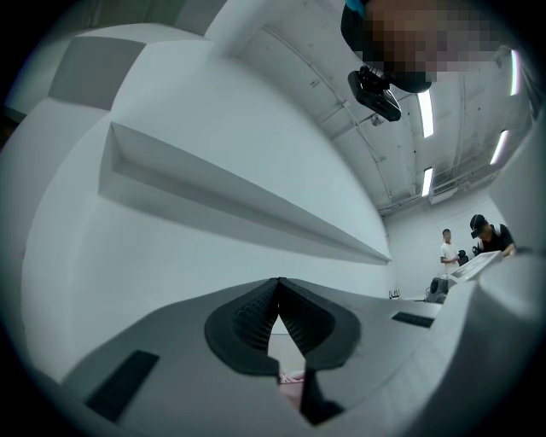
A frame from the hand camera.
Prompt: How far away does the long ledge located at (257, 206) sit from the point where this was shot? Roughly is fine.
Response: 53 cm

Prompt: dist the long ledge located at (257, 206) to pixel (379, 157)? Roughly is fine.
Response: 270 cm

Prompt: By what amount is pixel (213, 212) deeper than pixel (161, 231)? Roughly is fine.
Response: 13 cm

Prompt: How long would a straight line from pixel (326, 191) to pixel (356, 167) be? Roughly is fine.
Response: 199 cm

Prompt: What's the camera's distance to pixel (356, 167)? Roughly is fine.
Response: 214 cm

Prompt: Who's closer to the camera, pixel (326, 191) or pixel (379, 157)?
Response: pixel (326, 191)

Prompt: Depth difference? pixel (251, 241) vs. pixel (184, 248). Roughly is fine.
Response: 16 cm

